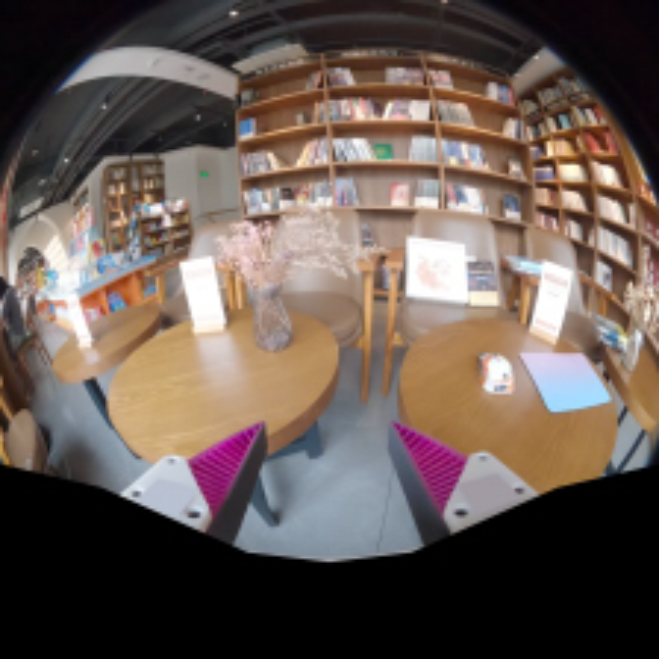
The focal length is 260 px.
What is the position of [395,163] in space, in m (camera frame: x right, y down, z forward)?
(0.497, -1.246, 1.608)

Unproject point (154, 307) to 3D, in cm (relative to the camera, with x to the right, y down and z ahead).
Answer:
(-70.5, -8.5, 85.8)

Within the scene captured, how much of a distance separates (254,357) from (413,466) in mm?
486

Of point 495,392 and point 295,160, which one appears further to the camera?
point 295,160

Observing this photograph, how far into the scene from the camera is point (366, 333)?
100.8 centimetres

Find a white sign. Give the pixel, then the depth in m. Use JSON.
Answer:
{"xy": [201, 289], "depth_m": 0.634}

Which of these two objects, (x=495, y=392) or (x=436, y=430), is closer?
(x=436, y=430)

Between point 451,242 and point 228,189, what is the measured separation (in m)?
5.520

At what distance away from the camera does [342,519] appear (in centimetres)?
64.8

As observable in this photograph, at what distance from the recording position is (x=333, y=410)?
1101 mm

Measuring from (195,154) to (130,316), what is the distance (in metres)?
5.591

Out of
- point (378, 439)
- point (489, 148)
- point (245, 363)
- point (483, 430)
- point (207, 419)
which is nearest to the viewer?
point (483, 430)

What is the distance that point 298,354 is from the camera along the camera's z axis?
1.800 ft

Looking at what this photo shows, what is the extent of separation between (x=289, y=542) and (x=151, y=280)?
298.7 centimetres

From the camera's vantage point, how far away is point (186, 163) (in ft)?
13.507

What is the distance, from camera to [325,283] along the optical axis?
48.40 inches

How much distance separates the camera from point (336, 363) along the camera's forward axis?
1.683 ft

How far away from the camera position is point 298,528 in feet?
2.032
